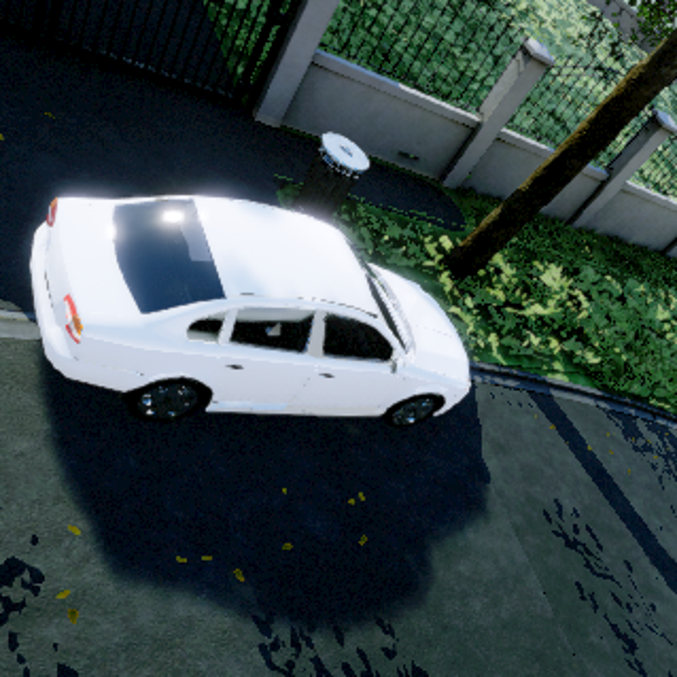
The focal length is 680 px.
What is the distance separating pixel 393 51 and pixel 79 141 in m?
9.21

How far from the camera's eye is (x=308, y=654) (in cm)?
511

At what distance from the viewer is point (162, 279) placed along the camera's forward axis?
18.8ft

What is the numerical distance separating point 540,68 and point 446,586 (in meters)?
8.46

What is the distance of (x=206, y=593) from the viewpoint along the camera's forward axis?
5.09m

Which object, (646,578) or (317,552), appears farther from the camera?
(646,578)

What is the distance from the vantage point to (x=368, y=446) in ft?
23.3

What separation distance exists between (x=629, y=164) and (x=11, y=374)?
12.0 metres

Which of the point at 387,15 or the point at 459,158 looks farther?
the point at 387,15

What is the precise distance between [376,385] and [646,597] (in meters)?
4.37

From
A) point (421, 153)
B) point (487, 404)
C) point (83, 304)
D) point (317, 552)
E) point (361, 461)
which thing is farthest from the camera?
point (421, 153)

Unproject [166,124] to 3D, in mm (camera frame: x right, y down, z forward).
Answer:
(-2092, -2554, 9099)

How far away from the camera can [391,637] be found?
5576 mm

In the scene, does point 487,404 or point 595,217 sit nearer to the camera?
point 487,404

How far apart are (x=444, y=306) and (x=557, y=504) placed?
315 centimetres

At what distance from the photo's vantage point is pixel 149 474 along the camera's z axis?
561cm

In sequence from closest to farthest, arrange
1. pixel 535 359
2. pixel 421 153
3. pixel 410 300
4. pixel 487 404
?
pixel 410 300
pixel 487 404
pixel 535 359
pixel 421 153

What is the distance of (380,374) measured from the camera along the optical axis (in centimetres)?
660

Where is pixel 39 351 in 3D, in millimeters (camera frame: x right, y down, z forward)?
(-2519, 159, 5976)

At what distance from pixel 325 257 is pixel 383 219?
423cm

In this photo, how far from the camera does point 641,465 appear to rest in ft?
31.7

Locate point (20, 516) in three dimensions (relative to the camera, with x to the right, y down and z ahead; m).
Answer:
(-2.27, 1.30, 4.86)

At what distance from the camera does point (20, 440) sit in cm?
528
